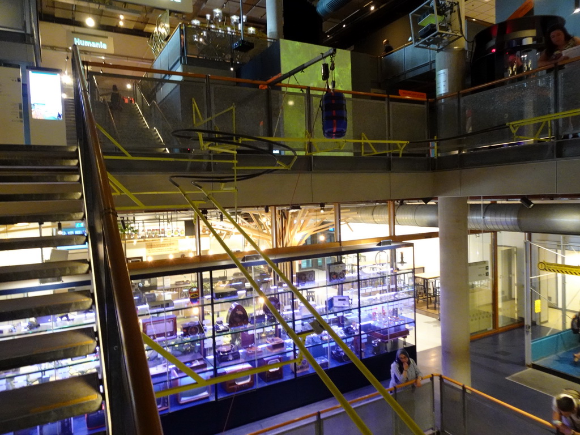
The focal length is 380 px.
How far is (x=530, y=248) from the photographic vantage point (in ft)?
28.4

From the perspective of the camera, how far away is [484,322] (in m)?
10.5

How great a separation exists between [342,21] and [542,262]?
35.3 feet

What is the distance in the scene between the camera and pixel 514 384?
775 cm

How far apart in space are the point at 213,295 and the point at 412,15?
22.7 ft

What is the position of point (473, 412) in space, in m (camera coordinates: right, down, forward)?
(2.56, 2.71, 5.37)

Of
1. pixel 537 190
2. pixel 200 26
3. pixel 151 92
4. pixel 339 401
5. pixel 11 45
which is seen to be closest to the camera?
pixel 339 401

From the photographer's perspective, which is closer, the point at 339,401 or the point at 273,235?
the point at 339,401

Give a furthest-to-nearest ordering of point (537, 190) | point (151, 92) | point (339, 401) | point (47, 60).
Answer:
1. point (47, 60)
2. point (537, 190)
3. point (151, 92)
4. point (339, 401)

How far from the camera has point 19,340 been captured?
2234mm

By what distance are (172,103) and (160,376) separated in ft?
13.5

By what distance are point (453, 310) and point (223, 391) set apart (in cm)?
455

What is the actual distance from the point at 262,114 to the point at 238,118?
394mm

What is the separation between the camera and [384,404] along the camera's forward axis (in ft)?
17.4

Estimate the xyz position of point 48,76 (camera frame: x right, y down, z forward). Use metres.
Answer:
(-4.30, -2.51, 6.87)

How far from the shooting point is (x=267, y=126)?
5.62 m

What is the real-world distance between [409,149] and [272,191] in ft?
8.83

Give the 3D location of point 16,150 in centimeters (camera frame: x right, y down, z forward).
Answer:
(-232, -57, 326)

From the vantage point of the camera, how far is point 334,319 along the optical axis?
25.4 ft

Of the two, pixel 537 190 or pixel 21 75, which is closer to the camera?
pixel 537 190

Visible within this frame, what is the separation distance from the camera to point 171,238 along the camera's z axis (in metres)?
8.80

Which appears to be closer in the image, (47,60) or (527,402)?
(527,402)

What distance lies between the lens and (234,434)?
6281 millimetres
